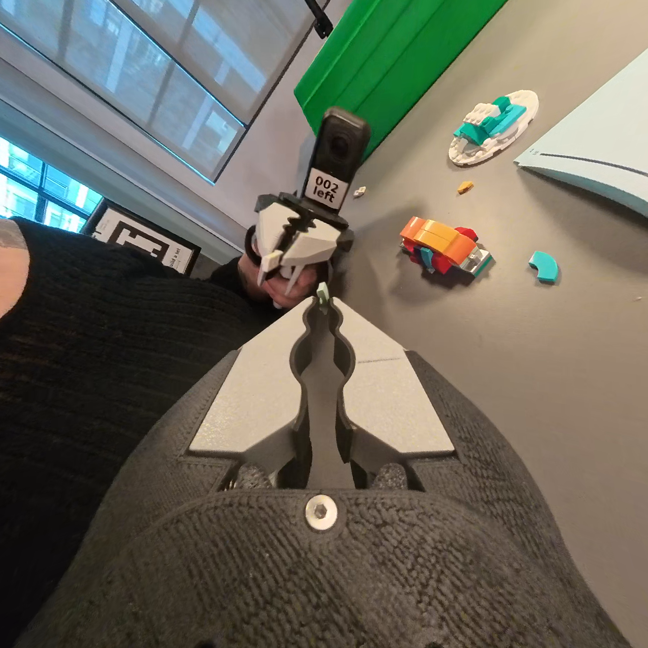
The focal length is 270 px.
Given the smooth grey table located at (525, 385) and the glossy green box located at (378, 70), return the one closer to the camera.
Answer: The smooth grey table, by the look of it.
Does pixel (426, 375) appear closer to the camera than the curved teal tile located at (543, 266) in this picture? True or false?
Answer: true
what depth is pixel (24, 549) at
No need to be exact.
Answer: 13 cm.
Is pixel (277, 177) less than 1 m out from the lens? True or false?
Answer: false
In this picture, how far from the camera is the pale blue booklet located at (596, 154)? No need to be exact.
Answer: It's about 14 cm away.
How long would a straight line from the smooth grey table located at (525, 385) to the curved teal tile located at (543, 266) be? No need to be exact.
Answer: Close to 7 cm.
